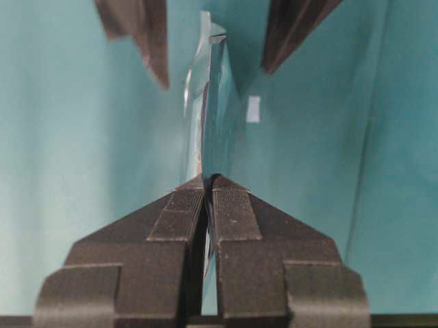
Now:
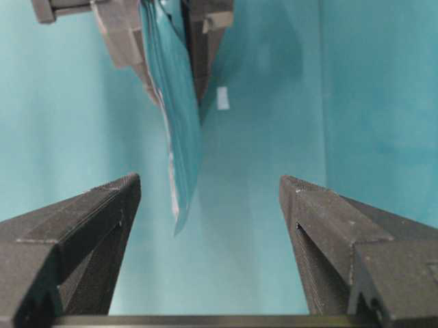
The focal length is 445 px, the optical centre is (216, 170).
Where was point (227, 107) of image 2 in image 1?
[257, 120]
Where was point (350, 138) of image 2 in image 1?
[385, 169]
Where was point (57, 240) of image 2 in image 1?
on the gripper
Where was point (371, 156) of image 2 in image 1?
[404, 190]
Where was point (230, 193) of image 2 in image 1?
hidden
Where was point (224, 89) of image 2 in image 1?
[257, 99]
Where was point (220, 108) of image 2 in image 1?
[248, 120]
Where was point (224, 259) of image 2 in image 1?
hidden
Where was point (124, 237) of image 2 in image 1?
on the gripper
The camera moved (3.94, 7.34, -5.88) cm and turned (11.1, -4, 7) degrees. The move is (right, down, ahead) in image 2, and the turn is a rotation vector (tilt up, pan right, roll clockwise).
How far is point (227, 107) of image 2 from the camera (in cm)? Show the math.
Same point in image 1: (257, 120)
Lens distortion: small
With the camera's turn undone = (257, 120) rotated by (-11.1, 4, -7) degrees = (287, 200)
Disparity in y = 200 - 107 = 93 px
Pixels from centre = 200 - 170 = 30 px
Depth = (focal length × move down - pixels from centre × move ahead) / disparity = (445 × 7.34 - 30 × (-5.88)) / 93 = (3266.3 - (-176.4)) / 93 = 3442.7 / 93 = 37.0 cm
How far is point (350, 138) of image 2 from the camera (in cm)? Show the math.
Same point in image 1: (385, 169)
Lens distortion: small
With the camera's turn undone = (385, 169) rotated by (-11.1, 4, -7) degrees = (428, 234)
Disparity in y = 234 - 138 = 96 px
Pixels from centre = 234 - 170 = 64 px
Depth = (focal length × move down - pixels from centre × move ahead) / disparity = (445 × 7.34 - 64 × (-5.88)) / 96 = (3266.3 - (-376.32)) / 96 = 3642.62 / 96 = 37.9 cm
